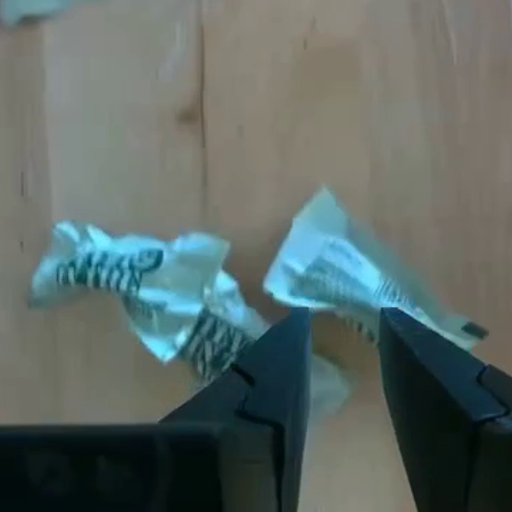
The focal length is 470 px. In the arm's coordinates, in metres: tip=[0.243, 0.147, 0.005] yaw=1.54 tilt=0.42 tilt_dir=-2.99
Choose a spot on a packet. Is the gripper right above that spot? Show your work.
Packet: at (339, 275)
Where the gripper would land: (356, 327)
Offset right in the picture: about -0.004 m
Offset up in the picture: about 0.013 m
Picture right, in the arm's axes = (cos(yaw), sin(yaw)) = (cos(1.54), sin(1.54)) = (0.031, 1.000)
Picture up, in the arm's axes = (-sin(yaw), cos(yaw)) = (-1.000, 0.031)
Move = offset right * picture right + offset up * picture up = -0.004 * (0.031, 1.000) + 0.013 * (-1.000, 0.031) = (-0.013, -0.004) m
Goal = tip + move = (0.243, 0.147) + (-0.013, -0.004) = (0.230, 0.143) m
Length of the move = sqrt((-0.013)^2 + (-0.004)^2) = 0.014 m
Lined up (within 0.02 m)? 0.014 < 0.02, so yes
